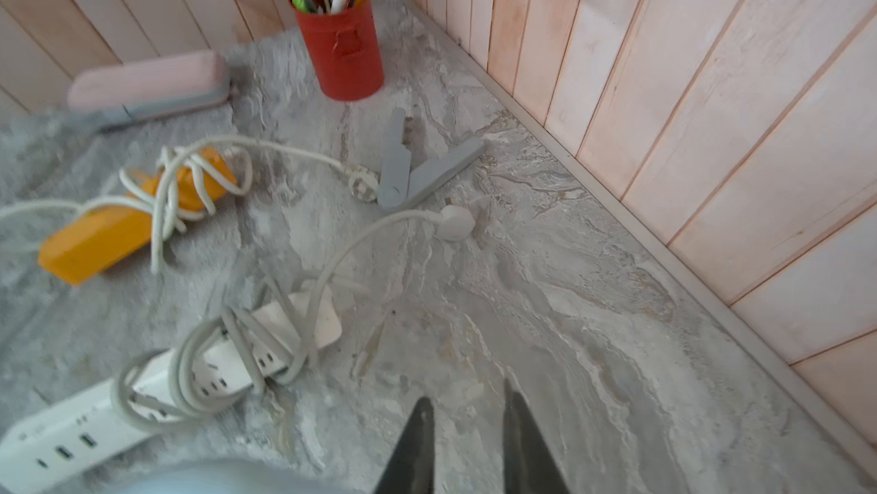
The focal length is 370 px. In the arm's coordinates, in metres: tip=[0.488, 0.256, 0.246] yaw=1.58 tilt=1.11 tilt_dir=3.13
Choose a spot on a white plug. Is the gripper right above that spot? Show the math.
White plug: at (455, 226)
Where the gripper would land: (464, 474)
Error right in the picture ≈ -0.014 m
Error up in the picture ≈ 0.197 m
Picture right, in the arm's axes = (cos(yaw), sin(yaw)) = (cos(1.58), sin(1.58)) = (-0.009, 1.000)
Picture up, in the arm's axes = (-sin(yaw), cos(yaw)) = (-1.000, -0.009)
Move = error right · picture right + error up · picture up = -0.014 · (-0.009, 1.000) + 0.197 · (-1.000, -0.009) = (-0.197, -0.016) m
Target = tip + move = (0.488, 0.256) + (-0.197, -0.016) = (0.291, 0.240) m
Length of the move = √((-0.197)² + (-0.016)²) = 0.198 m
Lined up (within 0.02 m)? 0.198 ≥ 0.02, so no
